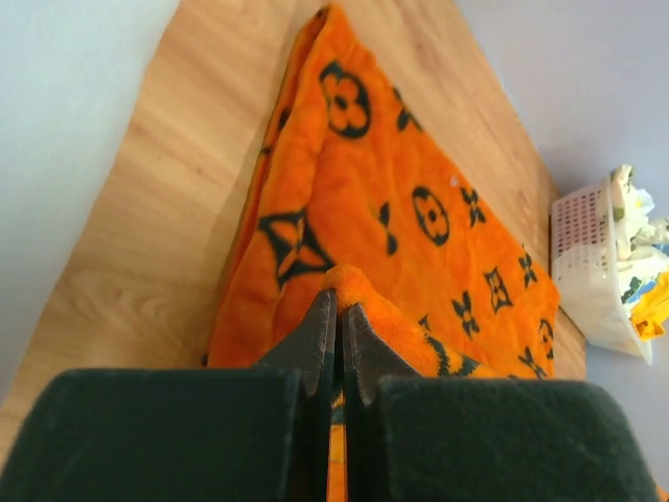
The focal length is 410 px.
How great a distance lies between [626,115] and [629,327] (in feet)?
1.12

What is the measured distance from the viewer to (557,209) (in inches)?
29.06

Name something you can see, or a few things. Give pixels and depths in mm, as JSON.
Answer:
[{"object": "basket", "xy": [585, 261], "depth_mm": 654}, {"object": "pillowcase", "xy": [418, 209], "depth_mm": 370}]

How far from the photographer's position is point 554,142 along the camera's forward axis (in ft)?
2.38

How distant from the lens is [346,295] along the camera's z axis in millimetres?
140

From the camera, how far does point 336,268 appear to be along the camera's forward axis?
147mm

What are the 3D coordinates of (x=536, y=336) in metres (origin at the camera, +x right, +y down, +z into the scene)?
(0.258, 0.107, 0.534)

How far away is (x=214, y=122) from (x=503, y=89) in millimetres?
561

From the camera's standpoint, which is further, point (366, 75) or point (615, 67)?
point (615, 67)

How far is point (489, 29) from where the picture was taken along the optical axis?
0.57 meters

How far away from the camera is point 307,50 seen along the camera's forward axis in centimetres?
29.6

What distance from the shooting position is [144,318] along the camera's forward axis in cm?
19.8

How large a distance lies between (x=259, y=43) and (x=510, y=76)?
0.49 metres

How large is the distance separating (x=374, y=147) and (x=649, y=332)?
71.3 cm

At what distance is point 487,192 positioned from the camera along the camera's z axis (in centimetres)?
54.6

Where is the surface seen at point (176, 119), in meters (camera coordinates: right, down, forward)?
(-0.092, -0.075, 0.225)

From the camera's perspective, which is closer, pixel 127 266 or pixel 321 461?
pixel 321 461

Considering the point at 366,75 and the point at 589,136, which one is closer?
the point at 366,75
